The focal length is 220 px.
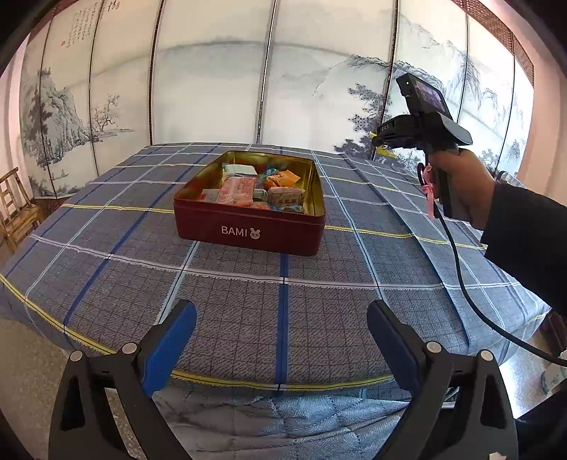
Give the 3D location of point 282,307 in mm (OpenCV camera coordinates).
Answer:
(0, 60, 188)

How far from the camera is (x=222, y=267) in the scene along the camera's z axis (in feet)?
0.721

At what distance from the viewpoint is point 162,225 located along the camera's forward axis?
0.864 ft

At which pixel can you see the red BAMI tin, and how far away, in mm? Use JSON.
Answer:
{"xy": [247, 226], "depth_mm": 232}

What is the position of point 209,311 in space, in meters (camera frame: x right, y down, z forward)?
(-0.063, 0.061, 0.174)

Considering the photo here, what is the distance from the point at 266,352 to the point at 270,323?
0.092 feet

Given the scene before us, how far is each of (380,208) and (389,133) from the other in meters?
0.163

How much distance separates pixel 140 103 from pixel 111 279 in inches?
37.25

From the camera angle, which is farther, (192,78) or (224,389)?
(192,78)

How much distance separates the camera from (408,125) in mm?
227

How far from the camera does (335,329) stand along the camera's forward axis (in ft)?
0.573

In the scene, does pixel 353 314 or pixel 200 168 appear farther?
pixel 200 168

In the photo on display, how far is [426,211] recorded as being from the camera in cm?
42.4

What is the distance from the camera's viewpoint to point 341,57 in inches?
23.88

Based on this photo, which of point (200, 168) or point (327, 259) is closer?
point (327, 259)

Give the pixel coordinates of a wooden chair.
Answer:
[17, 209]

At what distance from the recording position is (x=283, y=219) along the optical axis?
0.224 metres

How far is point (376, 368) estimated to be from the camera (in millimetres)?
144

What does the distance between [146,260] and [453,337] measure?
35.0 centimetres
